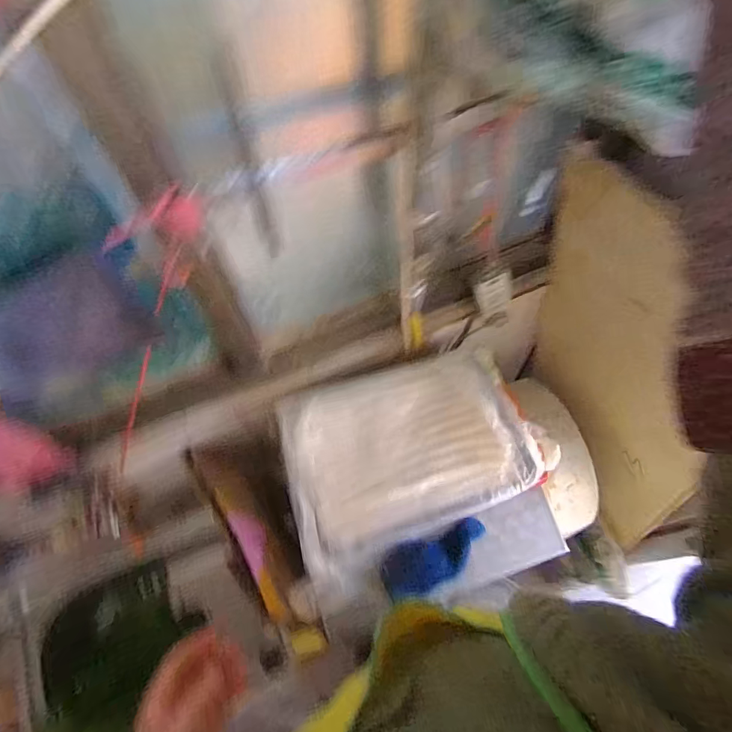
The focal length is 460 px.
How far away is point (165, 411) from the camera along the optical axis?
2.835ft

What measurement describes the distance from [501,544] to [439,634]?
454 mm

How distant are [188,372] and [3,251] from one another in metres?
0.345

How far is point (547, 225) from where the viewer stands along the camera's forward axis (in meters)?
0.882

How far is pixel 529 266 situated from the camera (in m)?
0.953

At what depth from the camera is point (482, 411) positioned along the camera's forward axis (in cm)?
76.9

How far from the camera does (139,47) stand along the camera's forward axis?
0.417 meters

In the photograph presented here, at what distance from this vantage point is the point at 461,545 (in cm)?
72.9

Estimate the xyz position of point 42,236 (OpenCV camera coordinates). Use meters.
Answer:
(-0.365, -0.145, 0.533)

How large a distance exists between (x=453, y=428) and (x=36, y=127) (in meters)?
0.646

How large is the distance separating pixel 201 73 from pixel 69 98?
0.392 ft

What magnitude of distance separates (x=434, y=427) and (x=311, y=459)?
0.697ft

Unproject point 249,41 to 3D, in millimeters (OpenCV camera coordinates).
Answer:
(-114, -318, 470)

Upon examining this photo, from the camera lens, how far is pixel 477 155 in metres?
0.672

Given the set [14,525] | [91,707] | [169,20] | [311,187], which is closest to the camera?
[169,20]

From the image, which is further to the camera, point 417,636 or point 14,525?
point 14,525

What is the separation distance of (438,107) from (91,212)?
1.349 ft

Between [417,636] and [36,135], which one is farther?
[36,135]

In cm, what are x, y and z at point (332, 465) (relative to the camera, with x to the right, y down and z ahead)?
(-5.4, 16.7, 75.8)

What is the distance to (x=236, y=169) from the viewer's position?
0.523 meters

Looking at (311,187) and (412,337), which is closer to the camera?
(311,187)

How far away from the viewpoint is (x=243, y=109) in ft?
1.628

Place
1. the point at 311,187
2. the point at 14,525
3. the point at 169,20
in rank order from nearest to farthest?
the point at 169,20
the point at 311,187
the point at 14,525
